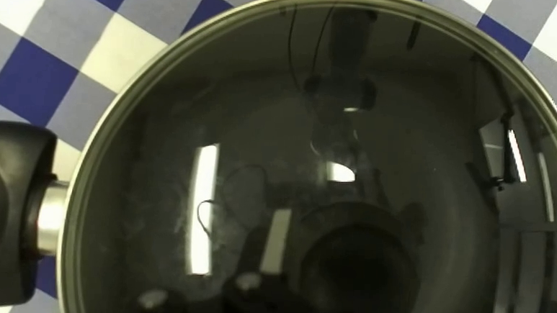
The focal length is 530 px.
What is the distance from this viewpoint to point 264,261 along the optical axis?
127mm

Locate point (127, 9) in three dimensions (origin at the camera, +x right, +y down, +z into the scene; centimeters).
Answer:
(-9.5, -9.3, 35.2)

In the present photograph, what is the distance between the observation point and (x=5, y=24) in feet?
1.163

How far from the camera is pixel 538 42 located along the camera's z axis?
1.130 feet

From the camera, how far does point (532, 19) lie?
0.345 metres

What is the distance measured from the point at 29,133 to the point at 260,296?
0.598ft

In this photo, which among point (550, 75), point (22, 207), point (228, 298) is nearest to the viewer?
point (228, 298)

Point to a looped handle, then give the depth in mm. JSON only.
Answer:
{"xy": [11, 220], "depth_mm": 247}

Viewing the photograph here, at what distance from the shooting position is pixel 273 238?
0.137 meters

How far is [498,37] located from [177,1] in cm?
21.3

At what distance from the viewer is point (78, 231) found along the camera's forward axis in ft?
0.815

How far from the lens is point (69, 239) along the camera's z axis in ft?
0.809

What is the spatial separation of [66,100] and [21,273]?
0.135m

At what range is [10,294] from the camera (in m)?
0.251

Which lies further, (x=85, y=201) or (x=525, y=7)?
(x=525, y=7)

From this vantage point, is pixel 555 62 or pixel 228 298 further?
pixel 555 62

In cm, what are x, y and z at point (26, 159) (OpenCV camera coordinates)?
(-11.1, 0.2, 25.0)

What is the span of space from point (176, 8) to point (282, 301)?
0.279 metres
